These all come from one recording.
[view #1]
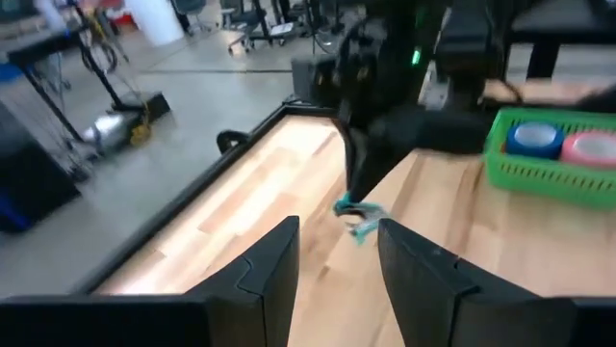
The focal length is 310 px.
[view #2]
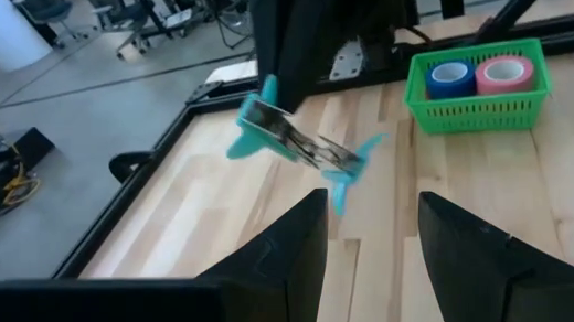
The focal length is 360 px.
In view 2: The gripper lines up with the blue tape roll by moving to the right.
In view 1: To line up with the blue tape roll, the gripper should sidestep right.
